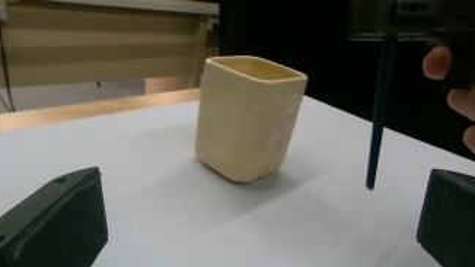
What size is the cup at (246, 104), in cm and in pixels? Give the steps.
Physical span ≈ 13.9 cm
Edges: (226, 177), (260, 58)
Span in pixels = √((260 − 226)² + (177 − 58)²) = 124 px
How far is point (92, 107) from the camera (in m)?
0.50
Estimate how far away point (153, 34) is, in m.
1.69
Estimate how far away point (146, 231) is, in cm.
25.6
